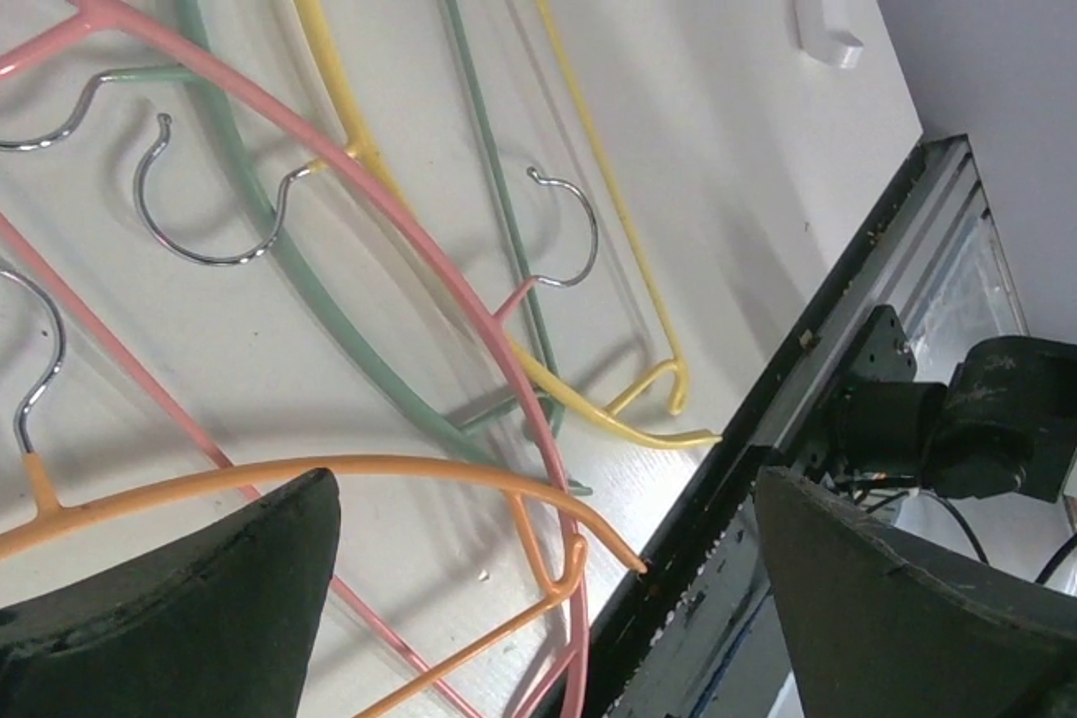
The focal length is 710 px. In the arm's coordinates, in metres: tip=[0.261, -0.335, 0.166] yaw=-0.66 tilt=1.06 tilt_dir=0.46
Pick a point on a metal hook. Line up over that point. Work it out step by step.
Metal hook: at (10, 275)
Spot straight below the gripper: (303, 451)
Gap right in the image ≈ -0.092 m
Gap up in the image ≈ 0.058 m
Image right, in the arm's axes = (cos(yaw), sin(yaw)) = (cos(-0.66), sin(-0.66)) = (0.790, -0.613)
Image up, in the arm's axes = (-sin(yaw), cos(yaw)) = (0.613, 0.790)
Move = gap right · image right + gap up · image up = -0.092 · (0.790, -0.613) + 0.058 · (0.613, 0.790) = (-0.037, 0.102) m
Target = tip + move = (0.261, -0.335) + (-0.037, 0.102) = (0.224, -0.233) m
Distance to move = √((-0.037)² + 0.102²) = 0.109 m
Already lined up (within 0.02 m)? 0.109 ≥ 0.02, so no
